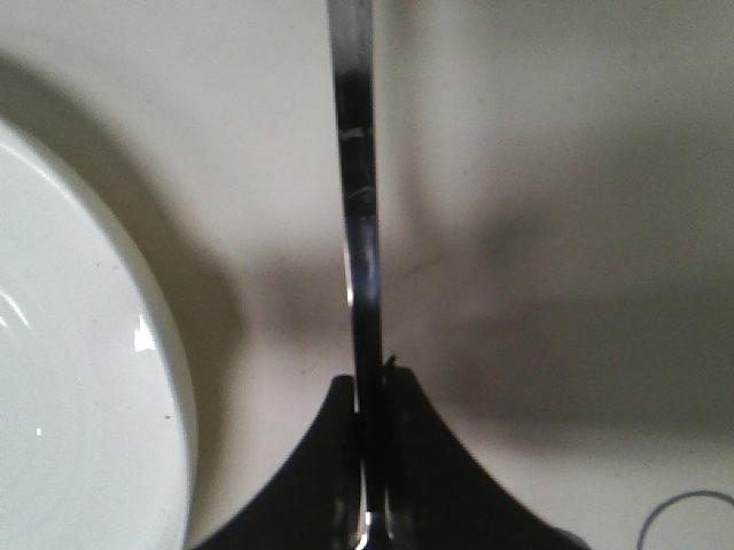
What is the depth separation between the spot at pixel (x=680, y=189) and the spot at pixel (x=166, y=356), the farther of the two in millimeters? Answer: The spot at pixel (x=166, y=356) is farther by 27 millimetres.
How far from the camera would you say the spot at pixel (x=649, y=363) is in millimeters? Answer: The spot at pixel (x=649, y=363) sits about 127 millimetres away.
What's the camera's distance to the spot at pixel (x=616, y=424) in millimeters? Answer: Somewhere near 131 millimetres.
How much farther away does the spot at pixel (x=46, y=379) sit than the spot at pixel (x=603, y=328) in millimeters? Answer: I'd say 32 millimetres.
Calculate the distance from the spot at pixel (x=616, y=424) to the spot at pixel (x=528, y=486). I need it in millimeters. Answer: That's roughly 26 millimetres.
please estimate depth for the spot at pixel (x=528, y=486)
I need it in millimeters. Answer: The depth is 138 millimetres.
